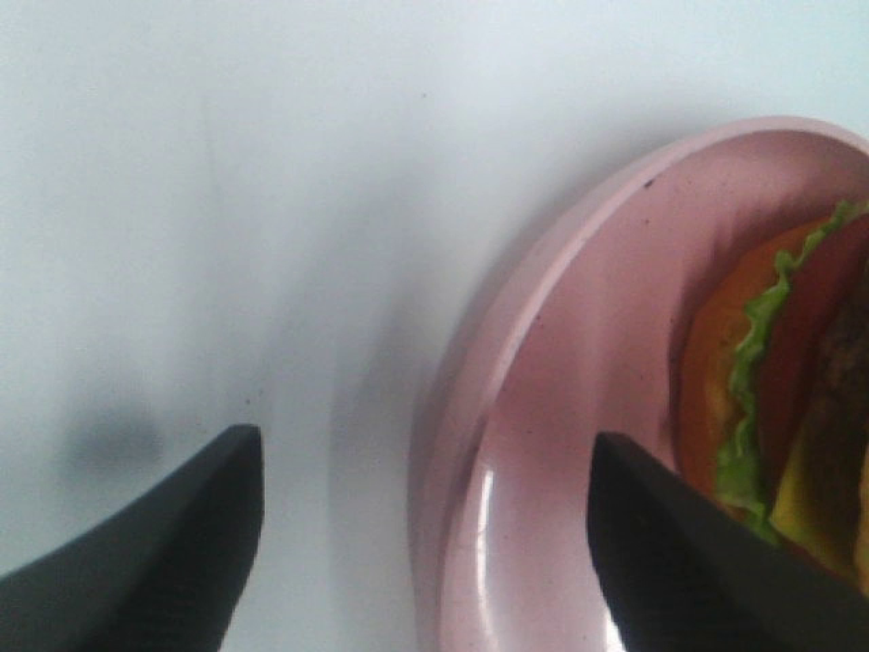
Centering the tool tip on the pink plate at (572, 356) calls for a sideways translation of 3.3 cm to the right.
Along the tool axis, the burger sits beyond the tool tip by 2.8 cm.
To be level with the pink plate, the gripper must still advance 4.2 cm.
The up/down move of the end effector in its own frame that lines it up with the pink plate is 0.3 cm up.
To be in line with the burger, the fingertips should slide 7.3 cm to the right.
